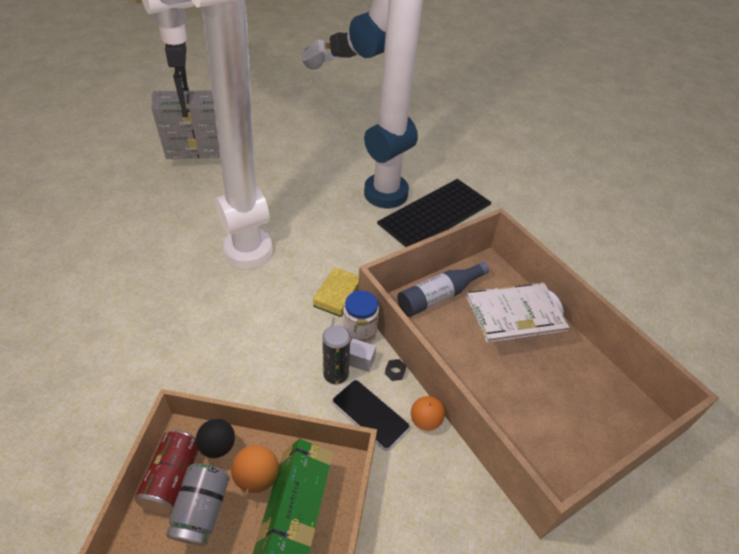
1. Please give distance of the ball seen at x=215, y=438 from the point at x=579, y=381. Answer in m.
0.731
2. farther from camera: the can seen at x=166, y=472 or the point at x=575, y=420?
point at x=575, y=420
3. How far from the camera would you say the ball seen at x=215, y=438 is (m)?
0.950
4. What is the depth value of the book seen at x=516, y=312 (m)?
1.178
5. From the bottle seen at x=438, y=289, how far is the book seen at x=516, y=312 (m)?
0.177
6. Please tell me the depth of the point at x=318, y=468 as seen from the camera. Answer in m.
0.938
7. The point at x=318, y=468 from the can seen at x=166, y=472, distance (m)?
0.248
